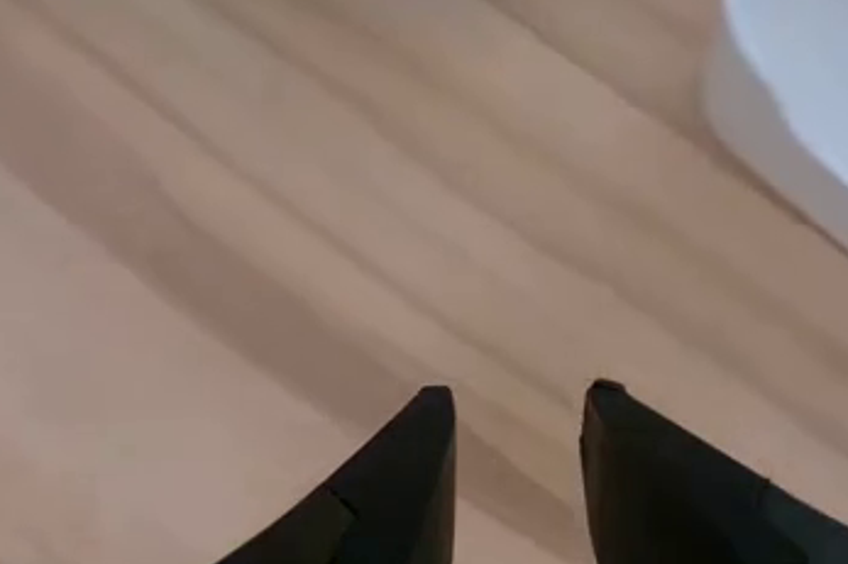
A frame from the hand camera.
From the wrist cam's point of view, where is the white bin at <839, 106> relative to the gripper's aim, horizontally and vertically?
a) 108 mm to the left and 19 mm up
b) 108 mm to the right and 19 mm up

b) 108 mm to the right and 19 mm up

I need the approach-axis distance from the fingertips to the white bin at <839, 106>.
a) 287 mm
b) 149 mm

b) 149 mm

